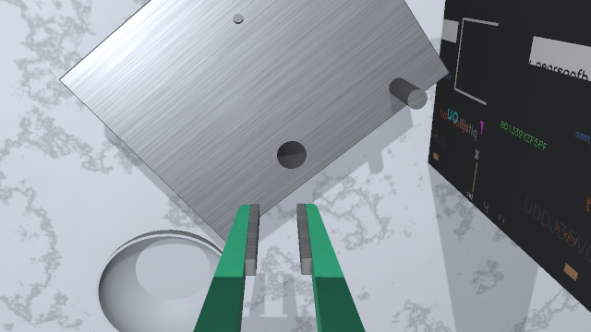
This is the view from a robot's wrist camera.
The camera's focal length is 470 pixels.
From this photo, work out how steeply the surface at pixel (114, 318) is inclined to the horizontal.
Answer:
74°
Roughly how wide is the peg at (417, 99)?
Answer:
0.9 cm
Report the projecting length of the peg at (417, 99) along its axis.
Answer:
2.4 cm
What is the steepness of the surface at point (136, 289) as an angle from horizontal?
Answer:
42°
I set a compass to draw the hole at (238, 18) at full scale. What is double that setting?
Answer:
0.4 cm
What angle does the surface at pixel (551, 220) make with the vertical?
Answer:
0°
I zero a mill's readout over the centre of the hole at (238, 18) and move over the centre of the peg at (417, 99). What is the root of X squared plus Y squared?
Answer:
7.8 cm
